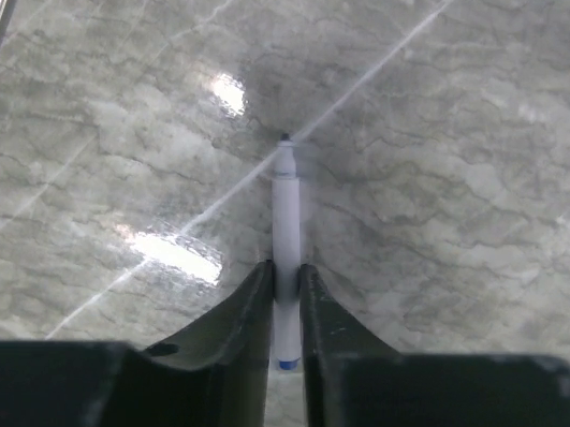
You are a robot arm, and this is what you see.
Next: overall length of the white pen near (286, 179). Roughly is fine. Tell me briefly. The length of the white pen near (286, 179) is about 0.09 m.
